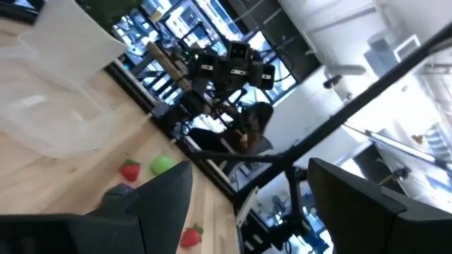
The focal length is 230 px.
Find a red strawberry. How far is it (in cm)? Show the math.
Position in the image: (131, 166)
Edge pixels: (126, 178), (135, 160)
Apparent size = √((135 - 126)² + (178 - 160)²) = 20 px
True size ≈ 3.5 cm
Distance = focal length × true size / apparent size = 230 × 3.5 / 20 = 40.2 cm
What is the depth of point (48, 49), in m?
0.398
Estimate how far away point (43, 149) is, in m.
0.292
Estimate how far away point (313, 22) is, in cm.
439.9
